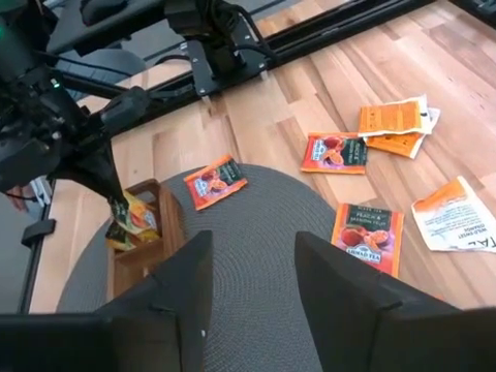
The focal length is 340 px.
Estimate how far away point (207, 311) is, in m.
0.089
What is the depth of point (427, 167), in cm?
37.0
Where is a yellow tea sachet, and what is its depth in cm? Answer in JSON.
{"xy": [457, 222], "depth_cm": 31.8}
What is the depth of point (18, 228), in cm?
194.0
